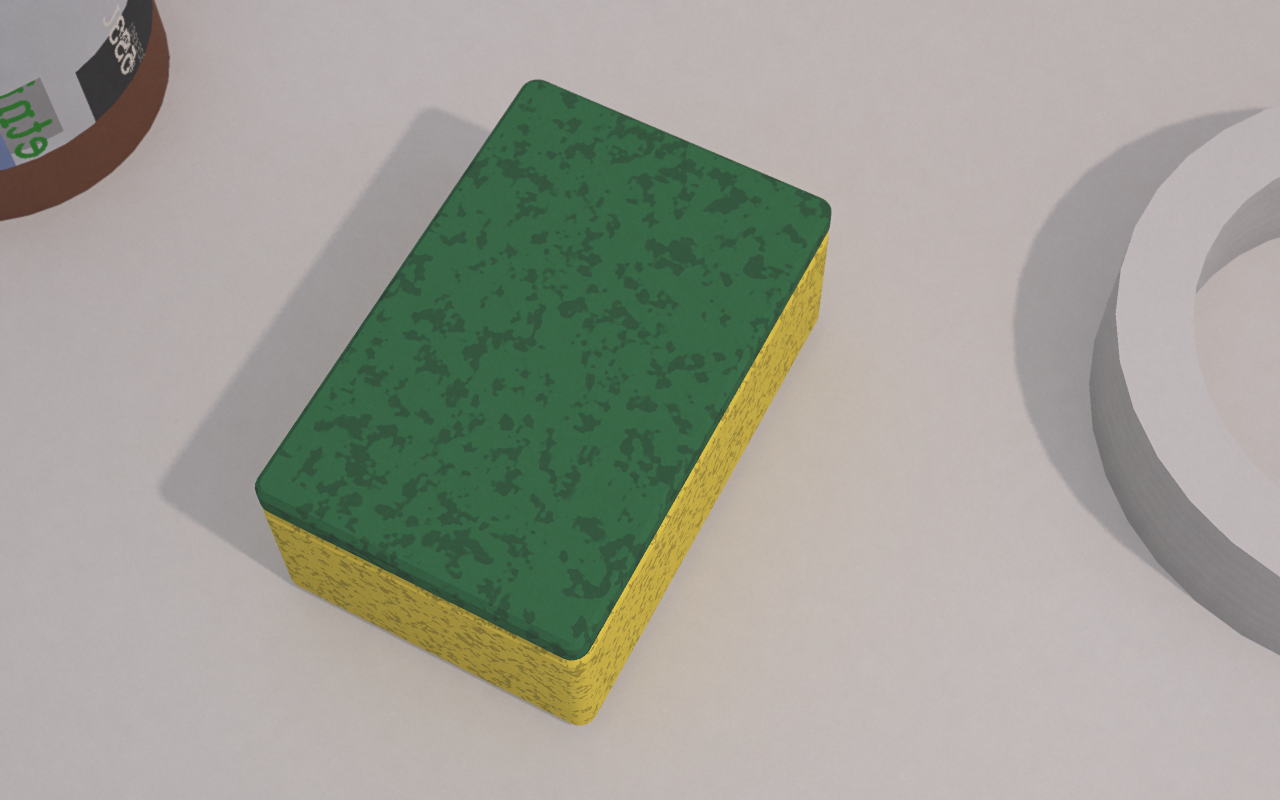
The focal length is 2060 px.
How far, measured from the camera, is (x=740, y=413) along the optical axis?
0.33 m

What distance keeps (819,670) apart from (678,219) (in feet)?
0.25

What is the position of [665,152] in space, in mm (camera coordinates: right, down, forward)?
(4, -40, 337)

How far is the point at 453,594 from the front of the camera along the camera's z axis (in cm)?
30.2

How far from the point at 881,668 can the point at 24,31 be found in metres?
0.17

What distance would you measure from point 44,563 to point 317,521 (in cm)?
6.3

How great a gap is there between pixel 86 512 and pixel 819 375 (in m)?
0.13

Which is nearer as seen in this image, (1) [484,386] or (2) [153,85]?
(1) [484,386]

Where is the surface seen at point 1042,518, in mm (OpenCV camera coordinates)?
(67, 20, 345)

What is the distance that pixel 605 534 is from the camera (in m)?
0.30

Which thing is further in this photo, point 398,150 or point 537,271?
point 398,150

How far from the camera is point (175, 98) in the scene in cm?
38.7

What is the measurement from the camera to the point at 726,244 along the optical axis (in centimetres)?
32.8

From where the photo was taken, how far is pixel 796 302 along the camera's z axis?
33.6 centimetres

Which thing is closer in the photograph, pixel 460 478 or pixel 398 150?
pixel 460 478

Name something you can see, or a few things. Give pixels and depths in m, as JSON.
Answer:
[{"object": "sponge", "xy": [550, 397], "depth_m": 0.316}]

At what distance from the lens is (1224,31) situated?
1.284 ft

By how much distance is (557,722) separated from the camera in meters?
0.33
